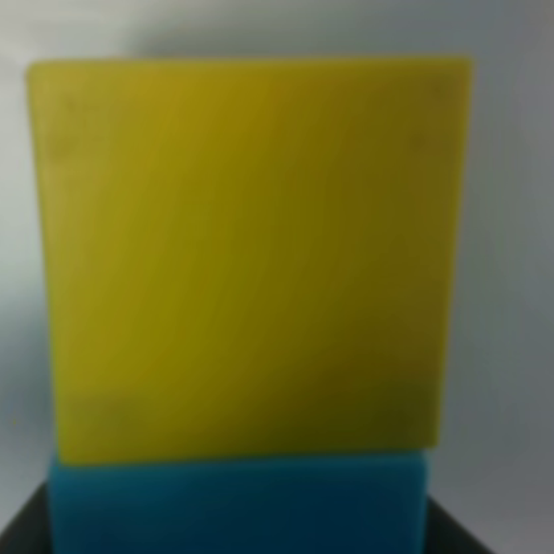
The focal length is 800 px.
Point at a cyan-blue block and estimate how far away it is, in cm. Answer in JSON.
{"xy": [239, 544], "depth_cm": 9.8}
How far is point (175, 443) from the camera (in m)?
0.095
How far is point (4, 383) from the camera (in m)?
0.148
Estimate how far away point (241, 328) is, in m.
0.093
